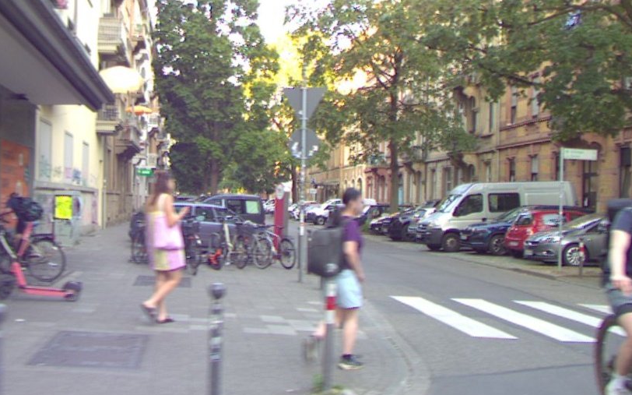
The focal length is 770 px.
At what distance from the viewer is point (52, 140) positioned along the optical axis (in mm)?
20344

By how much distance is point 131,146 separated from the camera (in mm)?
42030

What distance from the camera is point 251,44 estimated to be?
30.6 metres

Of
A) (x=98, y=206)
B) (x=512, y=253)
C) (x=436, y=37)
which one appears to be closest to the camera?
(x=436, y=37)

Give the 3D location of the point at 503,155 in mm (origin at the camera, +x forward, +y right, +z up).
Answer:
(43265, 9369, 2095)

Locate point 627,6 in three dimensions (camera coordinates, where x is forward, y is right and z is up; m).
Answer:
(24.02, 8.40, 5.11)

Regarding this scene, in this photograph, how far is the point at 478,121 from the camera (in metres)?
47.6

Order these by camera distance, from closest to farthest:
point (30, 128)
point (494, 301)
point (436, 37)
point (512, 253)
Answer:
point (494, 301) → point (30, 128) → point (436, 37) → point (512, 253)

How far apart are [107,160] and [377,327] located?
26733 millimetres

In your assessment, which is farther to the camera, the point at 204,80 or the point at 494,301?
the point at 204,80

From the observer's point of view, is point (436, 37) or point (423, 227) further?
point (423, 227)

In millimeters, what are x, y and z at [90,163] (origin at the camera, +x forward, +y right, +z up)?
(28484, -8490, 1250)

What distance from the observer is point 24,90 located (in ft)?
51.3

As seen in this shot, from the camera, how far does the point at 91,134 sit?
28489 millimetres

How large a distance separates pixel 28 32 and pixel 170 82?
2093 centimetres

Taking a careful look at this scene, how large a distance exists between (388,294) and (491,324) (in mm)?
2878

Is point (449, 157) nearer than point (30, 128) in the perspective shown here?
No

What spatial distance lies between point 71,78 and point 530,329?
322 inches

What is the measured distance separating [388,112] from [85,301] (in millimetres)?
31414

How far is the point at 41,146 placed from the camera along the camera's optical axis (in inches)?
739

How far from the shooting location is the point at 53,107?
20.3 metres

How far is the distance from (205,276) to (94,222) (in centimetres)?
1693

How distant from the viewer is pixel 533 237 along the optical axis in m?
23.1
